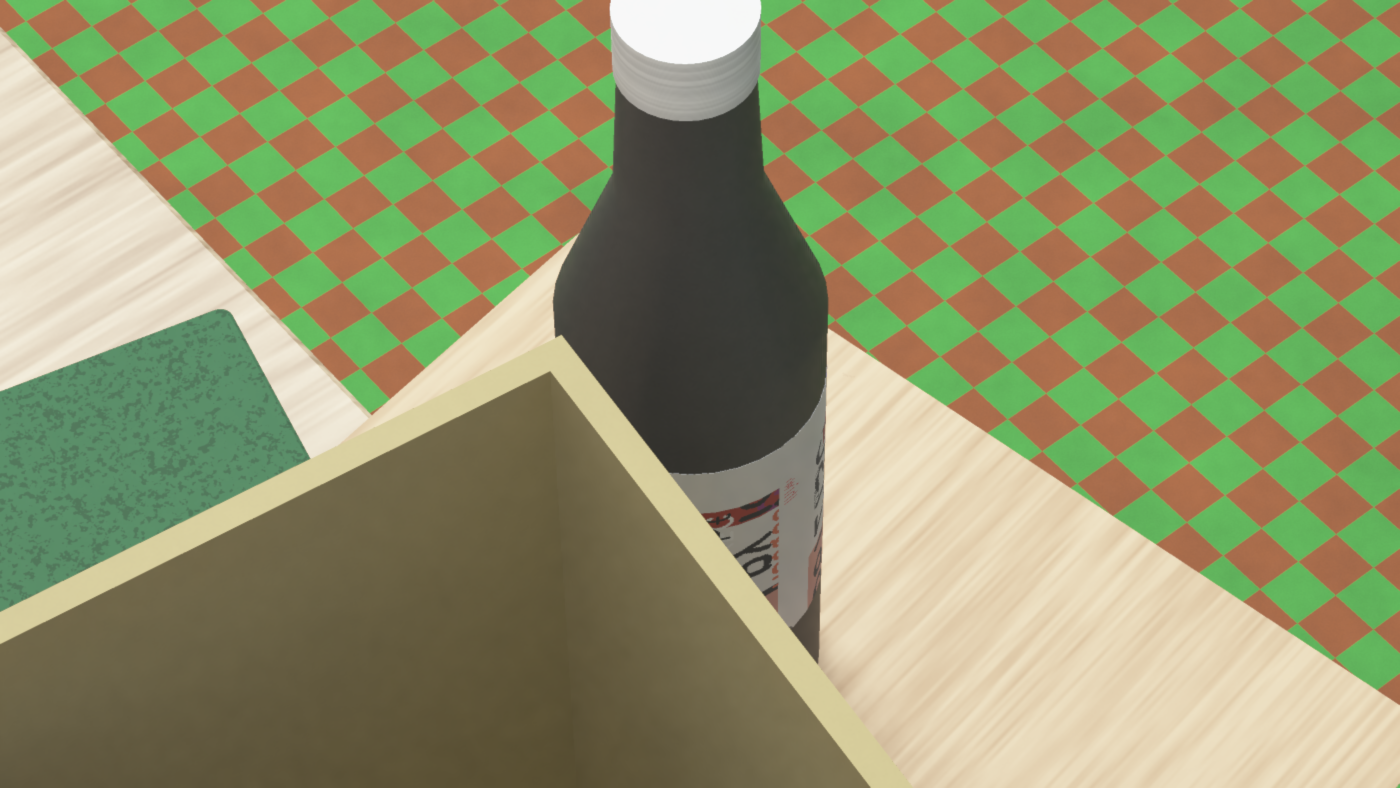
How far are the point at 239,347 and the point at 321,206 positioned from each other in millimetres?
1027

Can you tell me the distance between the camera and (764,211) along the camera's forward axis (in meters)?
0.83

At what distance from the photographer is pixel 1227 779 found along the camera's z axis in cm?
94.7

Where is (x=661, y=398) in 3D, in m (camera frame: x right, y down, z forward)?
(-0.008, 0.001, 0.841)

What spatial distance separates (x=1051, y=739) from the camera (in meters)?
0.95

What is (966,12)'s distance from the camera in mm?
2076

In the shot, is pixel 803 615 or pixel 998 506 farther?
pixel 998 506

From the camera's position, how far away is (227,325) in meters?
0.98

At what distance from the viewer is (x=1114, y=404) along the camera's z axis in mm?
1919

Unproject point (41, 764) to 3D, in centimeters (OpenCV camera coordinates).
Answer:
(-13.4, 7.5, 80.6)

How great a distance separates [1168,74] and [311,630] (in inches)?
50.48

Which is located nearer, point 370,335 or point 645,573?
point 645,573

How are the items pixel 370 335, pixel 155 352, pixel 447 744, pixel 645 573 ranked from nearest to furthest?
pixel 645 573, pixel 447 744, pixel 155 352, pixel 370 335

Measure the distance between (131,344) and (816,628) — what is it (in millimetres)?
185

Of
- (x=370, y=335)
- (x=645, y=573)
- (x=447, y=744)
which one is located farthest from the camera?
(x=370, y=335)

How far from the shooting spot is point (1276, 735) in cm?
95.4

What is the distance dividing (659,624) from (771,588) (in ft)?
0.29

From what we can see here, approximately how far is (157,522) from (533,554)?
0.13 meters

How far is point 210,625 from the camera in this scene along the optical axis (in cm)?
80.5

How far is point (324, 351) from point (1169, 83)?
460 millimetres

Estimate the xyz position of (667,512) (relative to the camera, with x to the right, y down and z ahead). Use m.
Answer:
(-0.006, 0.024, 0.787)

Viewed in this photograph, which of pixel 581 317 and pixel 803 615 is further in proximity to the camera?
pixel 803 615

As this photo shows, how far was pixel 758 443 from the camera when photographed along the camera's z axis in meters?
0.86
